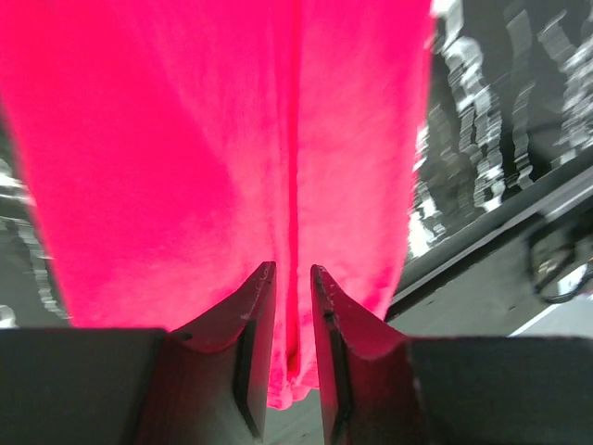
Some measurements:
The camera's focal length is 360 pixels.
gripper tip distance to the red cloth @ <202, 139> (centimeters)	10.1
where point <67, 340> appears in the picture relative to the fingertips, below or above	below
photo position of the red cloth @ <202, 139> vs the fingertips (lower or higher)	higher
